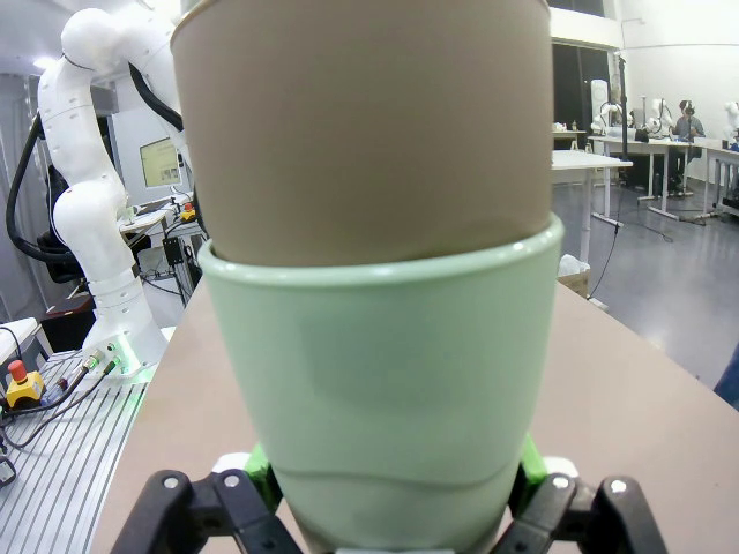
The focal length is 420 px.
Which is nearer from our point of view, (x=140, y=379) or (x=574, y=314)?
(x=574, y=314)

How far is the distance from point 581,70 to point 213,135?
7117mm

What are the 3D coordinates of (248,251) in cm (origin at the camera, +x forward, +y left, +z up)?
(6.4, 1.9, 0.6)

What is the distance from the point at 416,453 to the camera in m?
0.072

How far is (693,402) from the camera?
1.004ft

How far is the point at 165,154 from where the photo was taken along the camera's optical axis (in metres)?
2.867

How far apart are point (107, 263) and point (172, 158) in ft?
8.470

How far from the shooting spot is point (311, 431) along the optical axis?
7.4 centimetres

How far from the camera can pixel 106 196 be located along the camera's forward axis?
645mm

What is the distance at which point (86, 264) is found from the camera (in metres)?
0.660

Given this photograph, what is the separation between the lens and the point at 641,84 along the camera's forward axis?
15.115 ft

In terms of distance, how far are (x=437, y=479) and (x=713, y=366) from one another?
2.201 m

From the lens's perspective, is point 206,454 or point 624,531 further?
point 206,454

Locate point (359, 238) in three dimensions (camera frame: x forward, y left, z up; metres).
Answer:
(0.058, 0.001, 0.007)

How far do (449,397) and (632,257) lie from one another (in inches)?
133.64

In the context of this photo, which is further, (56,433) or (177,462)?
(56,433)

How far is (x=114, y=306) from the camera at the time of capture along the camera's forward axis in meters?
0.720

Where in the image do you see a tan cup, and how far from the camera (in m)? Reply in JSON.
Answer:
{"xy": [363, 127], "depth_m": 0.051}
